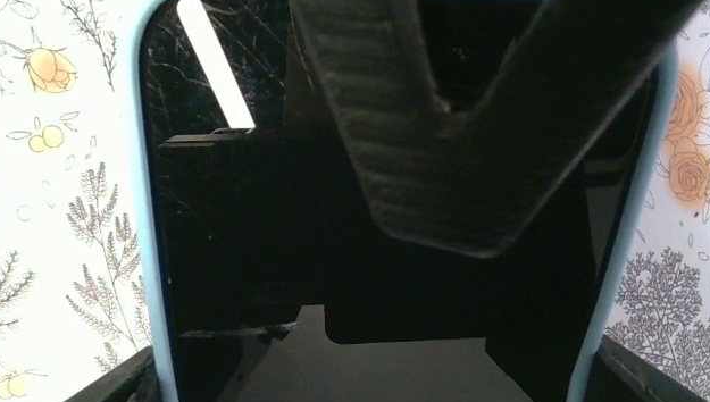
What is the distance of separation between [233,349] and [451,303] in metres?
0.039

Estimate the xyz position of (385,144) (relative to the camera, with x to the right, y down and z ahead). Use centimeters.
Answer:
(0.4, -0.7, 5.6)

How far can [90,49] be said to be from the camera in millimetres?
195

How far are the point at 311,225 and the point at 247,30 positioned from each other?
3.2 cm

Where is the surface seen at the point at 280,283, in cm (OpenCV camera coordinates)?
(-1.3, 1.4, 8.3)

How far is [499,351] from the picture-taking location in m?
0.086

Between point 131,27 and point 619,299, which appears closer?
point 131,27

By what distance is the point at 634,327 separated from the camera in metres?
0.253

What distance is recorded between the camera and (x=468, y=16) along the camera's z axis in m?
0.060

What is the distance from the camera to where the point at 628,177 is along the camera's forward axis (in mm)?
70

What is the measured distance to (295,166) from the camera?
77 mm

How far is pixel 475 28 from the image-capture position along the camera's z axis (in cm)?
6.1

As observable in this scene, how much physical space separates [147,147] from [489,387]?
7.1cm

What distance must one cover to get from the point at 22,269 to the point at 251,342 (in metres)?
0.158

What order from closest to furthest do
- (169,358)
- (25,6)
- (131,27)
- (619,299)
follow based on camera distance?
(131,27), (169,358), (25,6), (619,299)

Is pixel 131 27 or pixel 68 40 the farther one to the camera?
pixel 68 40

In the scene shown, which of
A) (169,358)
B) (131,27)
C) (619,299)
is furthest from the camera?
(619,299)

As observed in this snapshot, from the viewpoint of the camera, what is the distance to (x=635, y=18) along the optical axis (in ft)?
0.133

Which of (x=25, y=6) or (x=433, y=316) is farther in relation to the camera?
(x=25, y=6)

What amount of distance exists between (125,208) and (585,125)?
194 millimetres

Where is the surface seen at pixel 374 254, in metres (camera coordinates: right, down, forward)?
(0.003, 0.009, 0.083)

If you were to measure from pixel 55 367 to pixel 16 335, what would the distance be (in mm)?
19

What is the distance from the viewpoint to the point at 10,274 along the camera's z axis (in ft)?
0.635
